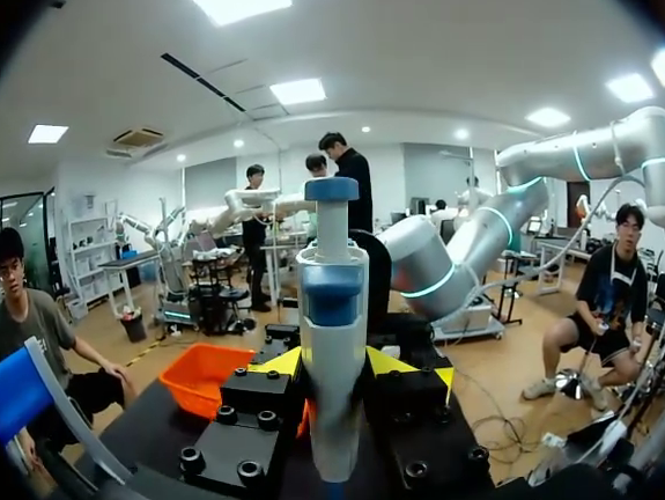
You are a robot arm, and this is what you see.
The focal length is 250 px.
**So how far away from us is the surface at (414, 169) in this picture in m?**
Around 5.04 m.

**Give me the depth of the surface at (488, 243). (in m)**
Around 0.35 m.

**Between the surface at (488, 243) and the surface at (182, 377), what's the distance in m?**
Around 0.64 m.

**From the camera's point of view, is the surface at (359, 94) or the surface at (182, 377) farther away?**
The surface at (359, 94).

